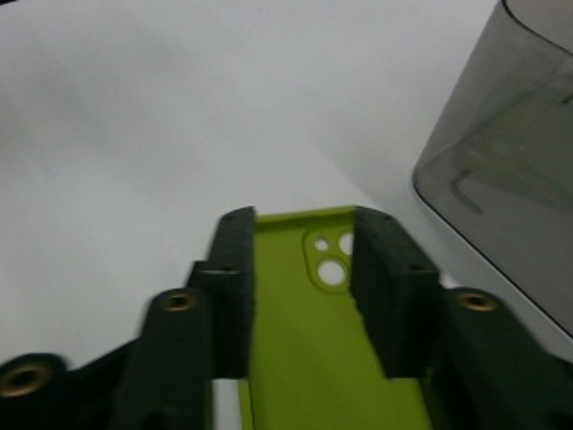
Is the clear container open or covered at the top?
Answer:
It looks open.
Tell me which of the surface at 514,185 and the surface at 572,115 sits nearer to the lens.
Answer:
the surface at 572,115
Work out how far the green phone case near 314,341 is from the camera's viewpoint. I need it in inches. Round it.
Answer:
roughly 7 inches
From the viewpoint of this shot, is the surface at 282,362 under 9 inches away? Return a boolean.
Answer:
true
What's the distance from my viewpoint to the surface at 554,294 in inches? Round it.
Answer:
roughly 7 inches
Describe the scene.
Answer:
A green phone case with camera cutouts lies on a pale surface, between the two dark fingers of a gripper. A transparent, smoky-looking container stands to the right, partly out of view.
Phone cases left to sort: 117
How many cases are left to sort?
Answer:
There are 117 phone cases left to sort.
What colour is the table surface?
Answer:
The table surface is a pale grey-white.
